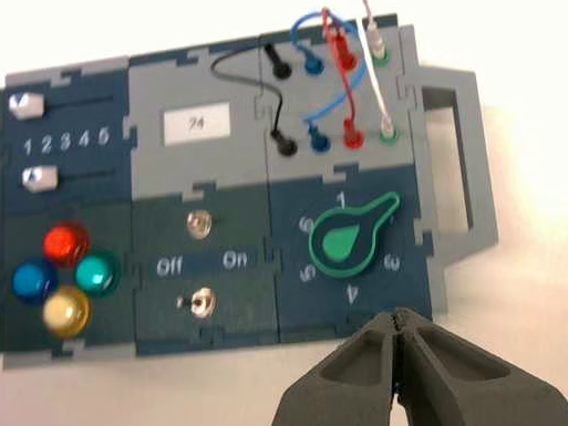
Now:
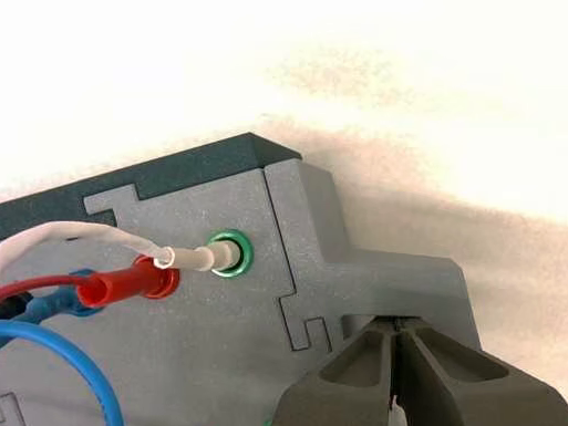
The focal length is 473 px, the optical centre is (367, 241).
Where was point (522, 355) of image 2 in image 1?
[500, 137]
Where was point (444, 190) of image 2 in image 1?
[449, 57]
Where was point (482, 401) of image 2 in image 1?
on the gripper
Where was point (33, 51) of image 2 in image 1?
[239, 13]
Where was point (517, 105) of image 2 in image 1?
[482, 14]
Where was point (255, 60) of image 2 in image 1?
[350, 6]
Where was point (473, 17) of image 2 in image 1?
out of view
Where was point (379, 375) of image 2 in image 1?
on the gripper
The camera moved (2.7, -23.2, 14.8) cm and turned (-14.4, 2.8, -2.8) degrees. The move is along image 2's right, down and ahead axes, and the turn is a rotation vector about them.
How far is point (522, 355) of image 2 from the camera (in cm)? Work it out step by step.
In image 1: (500, 137)
Lens distortion: small
With the camera's turn undone = (500, 137) rotated by (14.4, -2.8, 2.8) degrees = (495, 11)
Disparity in y = 11 - 355 = -344 px
Pixels from centre = 11 - 241 = -230 px
Depth = (focal length * move down - pixels from centre * move ahead) / disparity = (473 * (-23.2) - (-230) * 14.8) / (-344) = (-10973.6 - (-3404)) / (-344) = -7569.6 / (-344) = 22.0 cm
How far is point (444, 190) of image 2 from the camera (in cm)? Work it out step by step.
In image 1: (449, 57)
Lens distortion: small
With the camera's turn undone = (449, 57) rotated by (14.4, -2.8, 2.8) degrees = (449, -91)
Disparity in y = -91 - 190 = -281 px
Pixels from centre = -91 - 241 = -332 px
Depth = (focal length * move down - pixels from centre * move ahead) / disparity = (473 * (-23.2) - (-332) * 14.8) / (-281) = (-10973.6 - (-4913.6)) / (-281) = -6060 / (-281) = 21.6 cm
